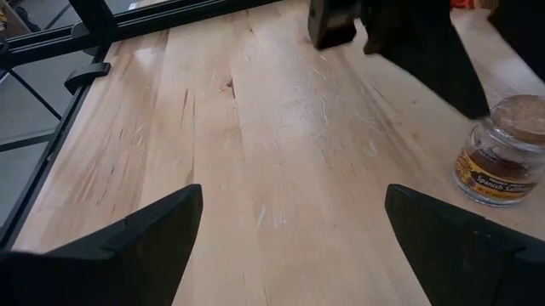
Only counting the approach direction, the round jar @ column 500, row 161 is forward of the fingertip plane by 1.6 inches.
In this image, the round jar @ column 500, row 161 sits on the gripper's right.
